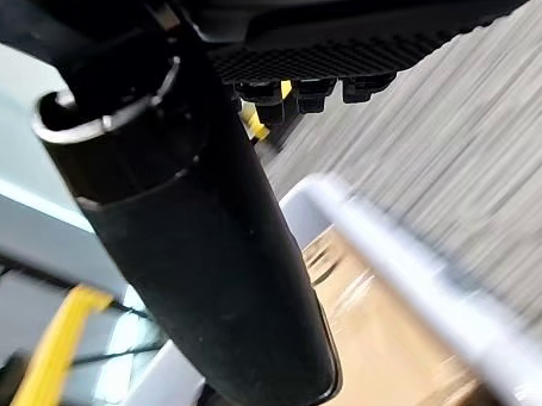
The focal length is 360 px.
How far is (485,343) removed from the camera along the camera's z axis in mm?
212

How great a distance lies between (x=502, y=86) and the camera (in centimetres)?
93.3

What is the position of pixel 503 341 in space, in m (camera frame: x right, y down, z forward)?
(0.139, 0.083, 0.210)

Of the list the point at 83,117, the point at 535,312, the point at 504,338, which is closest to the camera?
the point at 83,117

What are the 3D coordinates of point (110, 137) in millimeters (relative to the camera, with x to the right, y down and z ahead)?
(-22, -9, 50)

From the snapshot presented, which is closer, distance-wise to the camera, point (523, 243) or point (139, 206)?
point (139, 206)

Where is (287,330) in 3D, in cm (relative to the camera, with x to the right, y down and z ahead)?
(0.3, 2.8, 7.7)

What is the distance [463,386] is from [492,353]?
0.043 m

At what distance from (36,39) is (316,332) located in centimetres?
7.8

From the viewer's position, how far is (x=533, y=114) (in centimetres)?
81.4

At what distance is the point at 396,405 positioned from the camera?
262mm

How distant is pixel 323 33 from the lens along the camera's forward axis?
5.7cm

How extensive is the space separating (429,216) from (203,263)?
94.6 cm

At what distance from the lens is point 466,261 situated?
765mm

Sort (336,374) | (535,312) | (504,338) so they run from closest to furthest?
(336,374)
(504,338)
(535,312)

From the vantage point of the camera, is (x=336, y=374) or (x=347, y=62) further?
(x=336, y=374)

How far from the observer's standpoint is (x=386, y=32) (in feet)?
0.189

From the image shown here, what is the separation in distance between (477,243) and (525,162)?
8.05 inches

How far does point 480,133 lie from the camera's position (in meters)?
0.912

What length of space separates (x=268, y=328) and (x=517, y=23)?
127.1 centimetres

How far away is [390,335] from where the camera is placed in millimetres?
298

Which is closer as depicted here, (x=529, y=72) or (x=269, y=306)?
(x=269, y=306)
